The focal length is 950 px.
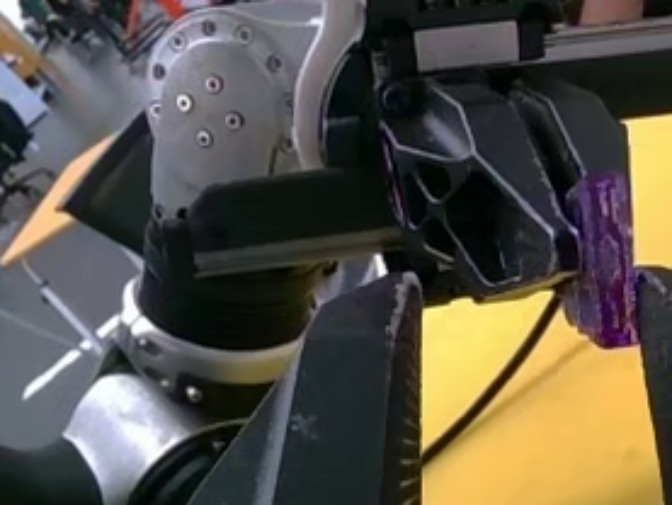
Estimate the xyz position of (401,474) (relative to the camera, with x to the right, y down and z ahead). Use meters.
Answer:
(0.005, 0.016, 0.068)

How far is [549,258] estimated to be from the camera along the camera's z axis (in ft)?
0.332

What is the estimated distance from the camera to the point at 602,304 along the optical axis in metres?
0.097

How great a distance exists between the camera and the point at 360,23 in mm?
193

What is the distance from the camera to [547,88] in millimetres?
147

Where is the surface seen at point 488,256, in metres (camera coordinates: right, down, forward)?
(0.020, 0.001, 0.119)

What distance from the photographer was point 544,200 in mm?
107

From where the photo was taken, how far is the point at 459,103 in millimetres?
148

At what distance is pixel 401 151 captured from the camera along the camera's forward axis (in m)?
0.155

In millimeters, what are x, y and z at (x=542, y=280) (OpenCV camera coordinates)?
(23, 3, 105)

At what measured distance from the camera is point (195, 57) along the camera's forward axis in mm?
271

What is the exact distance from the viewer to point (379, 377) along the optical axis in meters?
0.075
